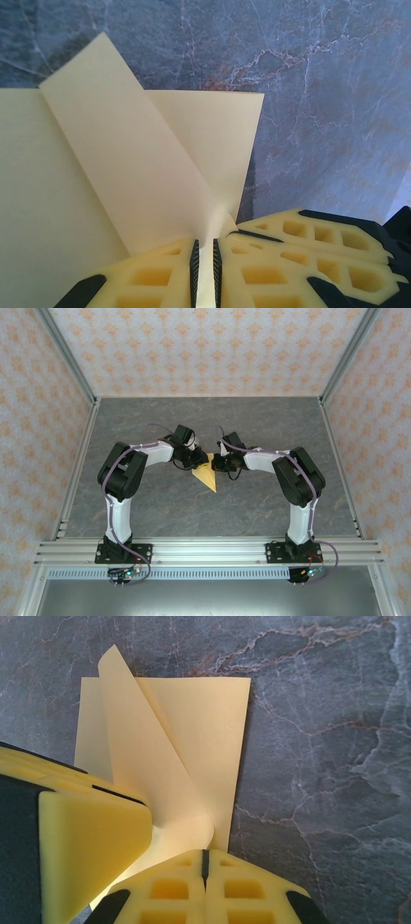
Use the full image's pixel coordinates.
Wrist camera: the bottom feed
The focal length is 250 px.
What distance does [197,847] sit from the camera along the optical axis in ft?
0.312

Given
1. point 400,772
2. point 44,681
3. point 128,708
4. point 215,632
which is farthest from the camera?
point 44,681

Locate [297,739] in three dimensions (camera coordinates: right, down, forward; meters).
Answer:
(0.028, -0.009, 0.077)

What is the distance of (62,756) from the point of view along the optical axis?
14.1 centimetres

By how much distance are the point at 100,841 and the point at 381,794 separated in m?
0.077

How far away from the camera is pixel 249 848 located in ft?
0.286

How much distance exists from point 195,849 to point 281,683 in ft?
0.217

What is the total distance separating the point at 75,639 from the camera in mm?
129

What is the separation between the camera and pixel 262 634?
0.080 metres

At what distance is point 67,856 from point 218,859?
4.4 centimetres

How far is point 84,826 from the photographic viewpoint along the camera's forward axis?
6.4cm

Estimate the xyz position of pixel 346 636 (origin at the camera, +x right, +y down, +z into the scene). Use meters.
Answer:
(0.038, -0.036, 0.069)

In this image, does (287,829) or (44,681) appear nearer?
(287,829)

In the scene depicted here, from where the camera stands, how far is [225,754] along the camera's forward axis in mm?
89

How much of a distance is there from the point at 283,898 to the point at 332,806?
1.18 inches

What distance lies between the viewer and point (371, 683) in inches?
2.61

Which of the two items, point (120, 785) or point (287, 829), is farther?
point (120, 785)

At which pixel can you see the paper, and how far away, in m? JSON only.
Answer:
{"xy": [192, 725], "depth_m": 0.095}
